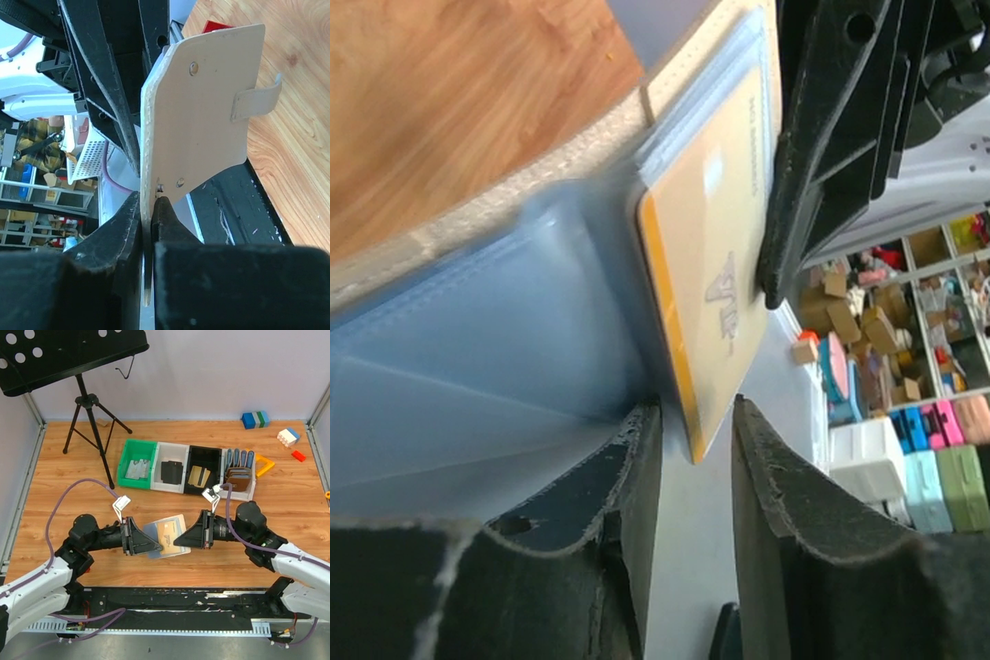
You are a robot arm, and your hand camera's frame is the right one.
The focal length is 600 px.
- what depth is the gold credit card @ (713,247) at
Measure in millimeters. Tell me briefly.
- The z-distance from the camera to the gold credit card @ (713,247) is 136 millimeters.
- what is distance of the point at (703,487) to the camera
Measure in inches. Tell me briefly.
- Relative to the camera, the point at (703,487) sits at a depth of 20.8 inches.
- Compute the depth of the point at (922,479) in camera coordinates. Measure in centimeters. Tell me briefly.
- The distance from the camera to the point at (922,479) is 399.5 centimeters.
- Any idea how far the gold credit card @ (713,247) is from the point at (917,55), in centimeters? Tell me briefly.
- From the gold credit card @ (713,247) to the point at (917,55) it is 11.9 centimeters.
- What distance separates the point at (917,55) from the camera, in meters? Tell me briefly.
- From the lens, the point at (917,55) is about 0.193 meters away.
